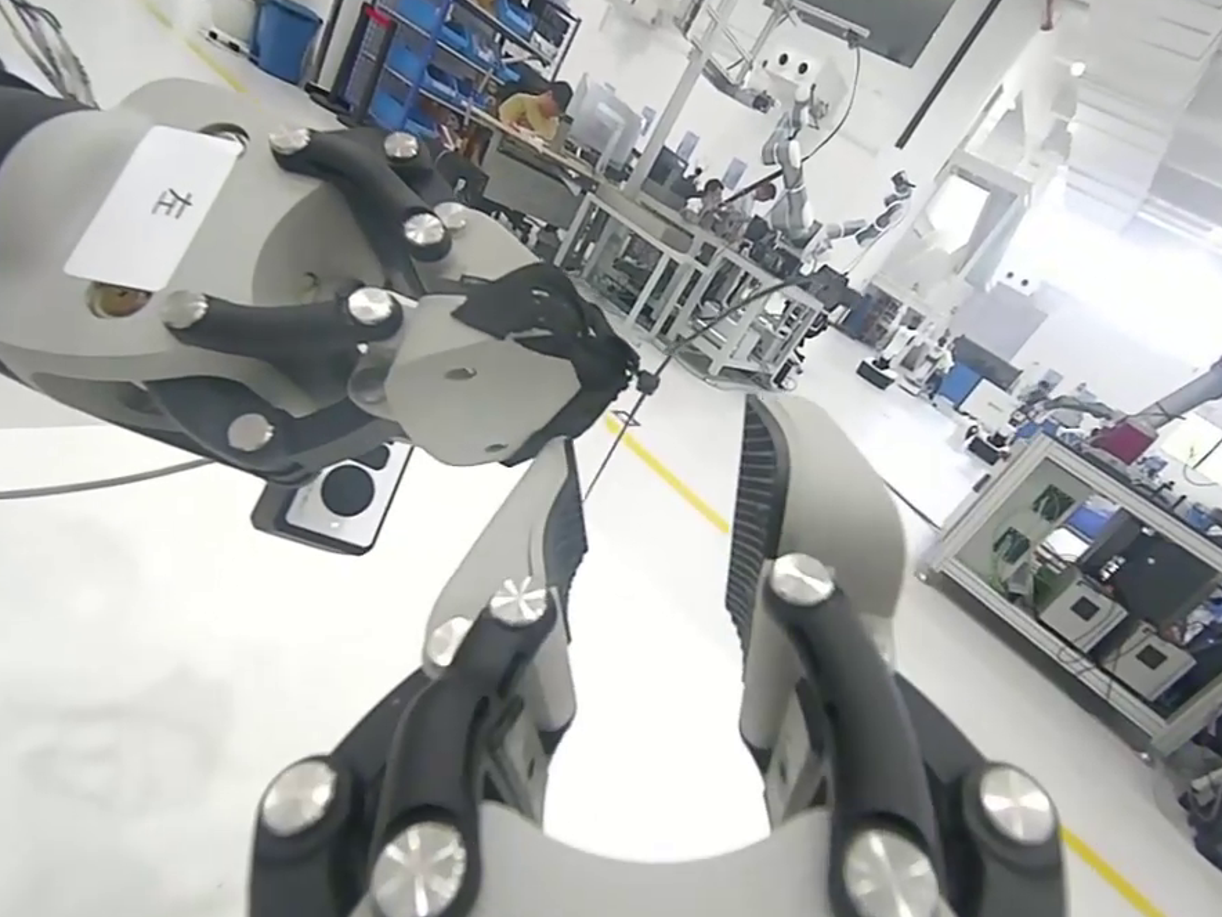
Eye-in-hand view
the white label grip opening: 1.9 cm.
